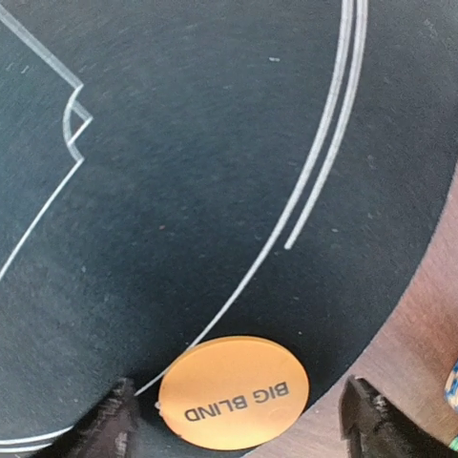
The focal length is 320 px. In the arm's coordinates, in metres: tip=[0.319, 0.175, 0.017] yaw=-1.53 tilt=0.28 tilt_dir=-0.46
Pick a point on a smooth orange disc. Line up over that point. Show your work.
Smooth orange disc: at (233, 391)
Spot straight below the gripper: (241, 399)
Gap right in the picture ~ -0.002 m
Gap up in the picture ~ 0.004 m
Picture right, in the arm's axes = (cos(yaw), sin(yaw)) = (cos(-1.53), sin(-1.53)) = (0.041, -0.999)
Picture up, in the arm's axes = (-sin(yaw), cos(yaw)) = (0.999, 0.041)
Move = gap right * picture right + gap up * picture up = -0.002 * (0.041, -0.999) + 0.004 * (0.999, 0.041) = (0.004, 0.002) m
Target = tip + move = (0.319, 0.175) + (0.004, 0.002) = (0.323, 0.177) m
Length of the move = sqrt(0.004**2 + 0.002**2) = 0.004 m
Already lined up (within 0.02 m)? 0.004 < 0.02, so yes
